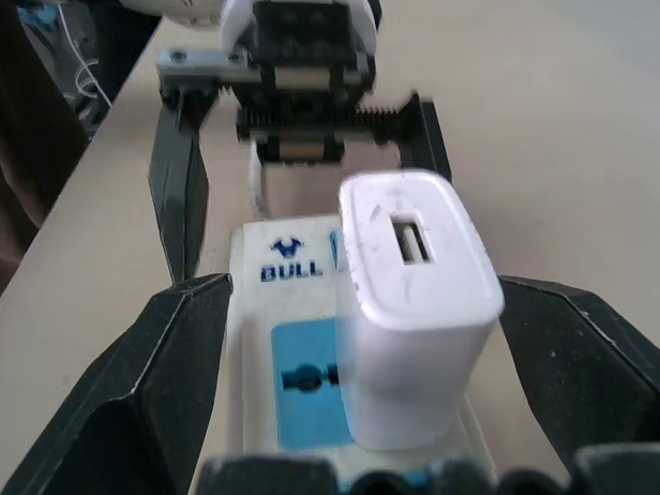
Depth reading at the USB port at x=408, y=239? approx. 84 millimeters
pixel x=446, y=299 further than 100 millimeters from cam no
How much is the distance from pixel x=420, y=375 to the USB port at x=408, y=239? approx. 26 millimeters
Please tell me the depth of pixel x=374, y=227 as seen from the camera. approx. 85 millimeters
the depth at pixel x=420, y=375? approx. 73 millimeters
